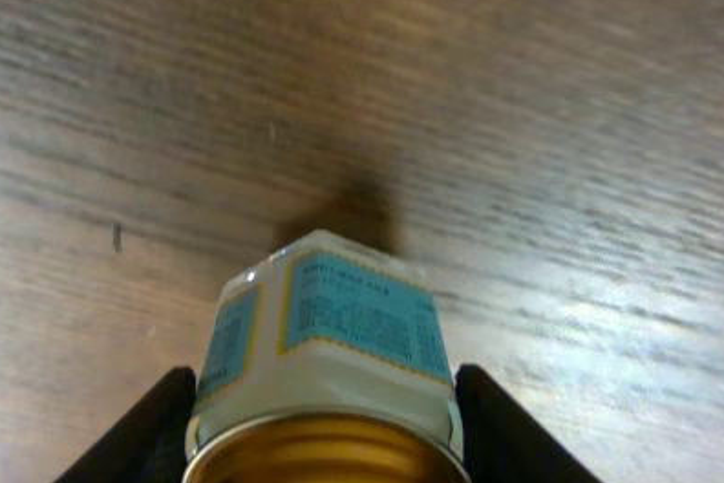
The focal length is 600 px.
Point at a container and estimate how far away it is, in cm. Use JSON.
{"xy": [324, 434], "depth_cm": 6.7}
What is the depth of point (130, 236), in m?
0.121
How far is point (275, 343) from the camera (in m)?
0.079
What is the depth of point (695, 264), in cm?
12.2
